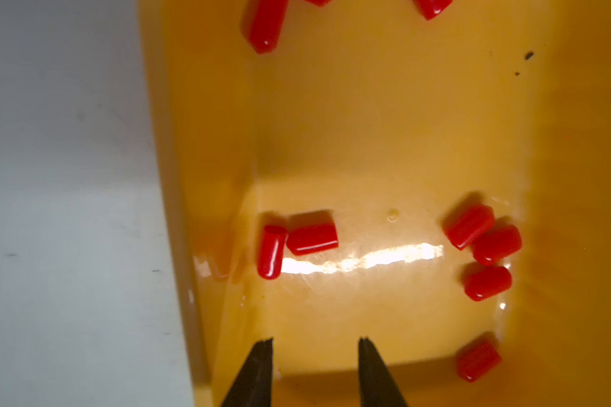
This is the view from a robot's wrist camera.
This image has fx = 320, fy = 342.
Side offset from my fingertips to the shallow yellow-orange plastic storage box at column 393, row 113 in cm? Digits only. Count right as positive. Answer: 3.5
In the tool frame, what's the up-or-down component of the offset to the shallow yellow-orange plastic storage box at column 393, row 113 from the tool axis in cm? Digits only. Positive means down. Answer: -4.7
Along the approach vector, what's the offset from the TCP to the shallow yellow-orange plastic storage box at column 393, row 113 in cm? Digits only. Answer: 7.7
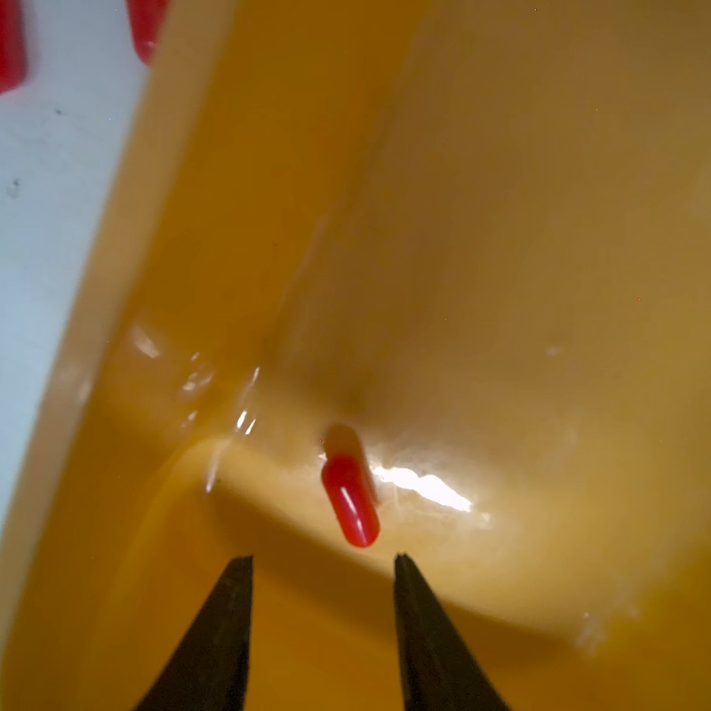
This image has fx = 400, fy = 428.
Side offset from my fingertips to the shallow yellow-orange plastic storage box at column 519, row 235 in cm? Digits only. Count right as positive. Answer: 4.8
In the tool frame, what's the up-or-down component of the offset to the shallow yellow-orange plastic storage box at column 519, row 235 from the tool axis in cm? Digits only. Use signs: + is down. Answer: -6.7
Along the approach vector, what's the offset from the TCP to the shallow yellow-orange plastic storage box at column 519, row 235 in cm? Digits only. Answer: 3.6
